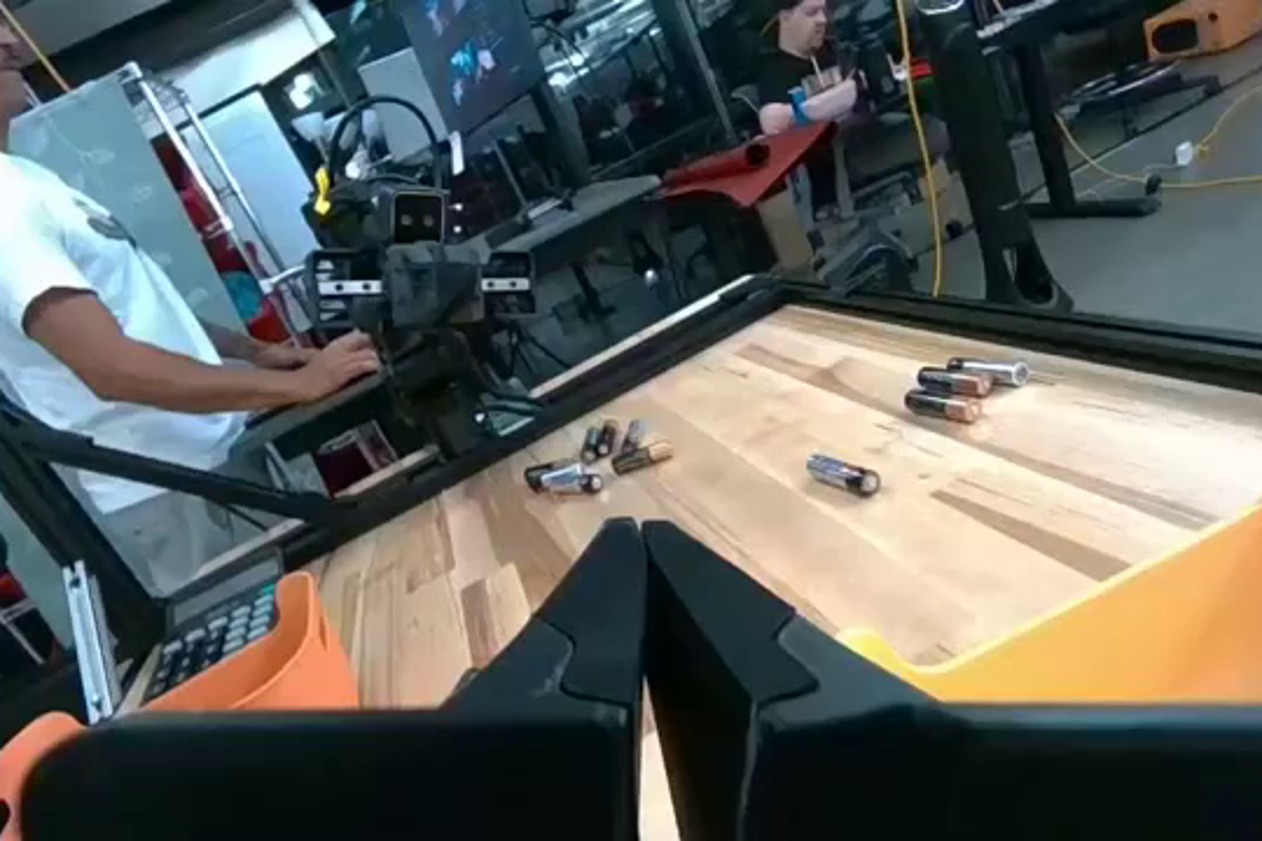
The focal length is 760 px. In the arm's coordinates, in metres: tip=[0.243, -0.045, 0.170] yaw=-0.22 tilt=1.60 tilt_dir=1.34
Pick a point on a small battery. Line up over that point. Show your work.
Small battery: at (856, 480)
Spot straight below the gripper: below the image
Offset right in the image ≈ 0.086 m
Offset up in the image ≈ 0.303 m
Image right, in the arm's axes = (cos(yaw), sin(yaw)) = (cos(-0.22), sin(-0.22)) = (0.976, -0.218)
Image up, in the arm's axes = (-sin(yaw), cos(yaw)) = (0.218, 0.976)
Move = offset right * image right + offset up * image up = 0.086 * (0.976, -0.218) + 0.303 * (0.218, 0.976) = (0.150, 0.277) m
New position = tip + move = (0.243, -0.045) + (0.150, 0.277) = (0.393, 0.232) m
Distance to move = sqrt(0.150^2 + 0.277^2) = 0.315 m
Lined up before the move (within 0.02 m)? 0.315 >= 0.02, so no
